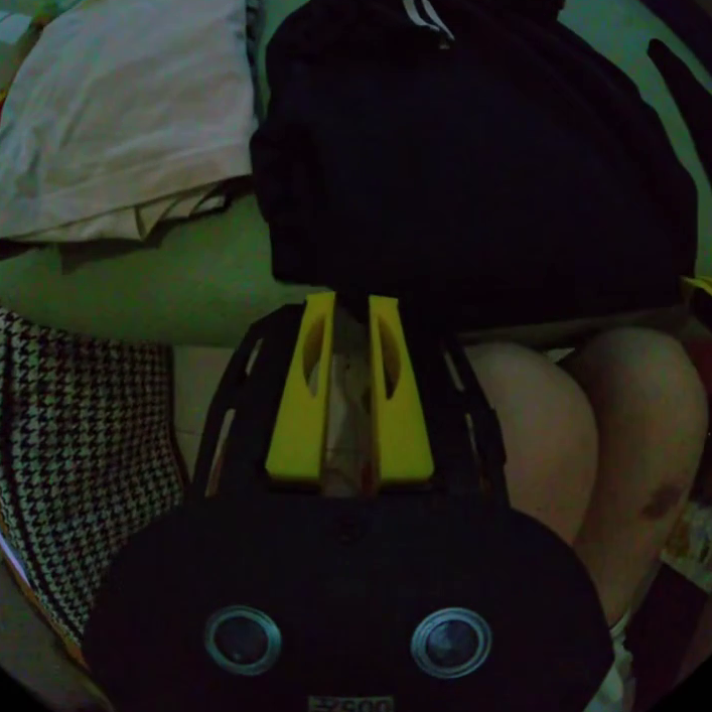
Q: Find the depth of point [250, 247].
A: ~25.0 cm
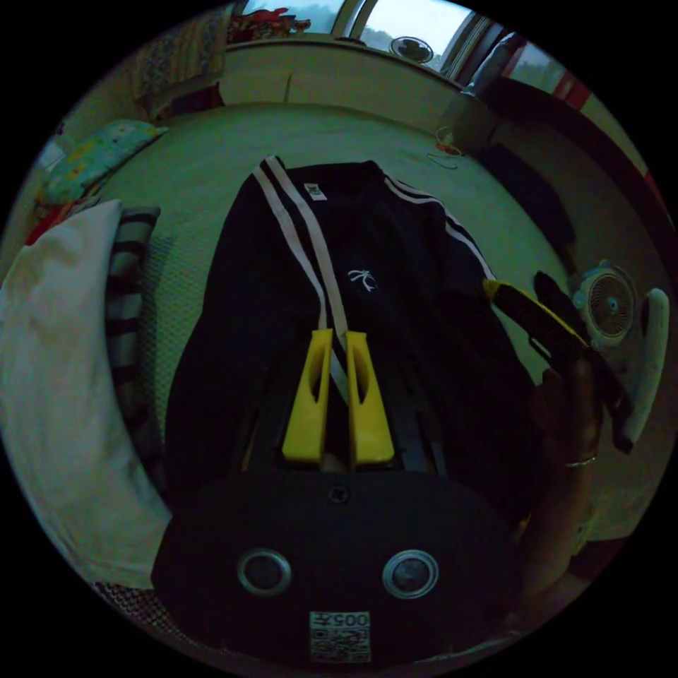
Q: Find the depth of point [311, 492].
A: ~4.7 cm
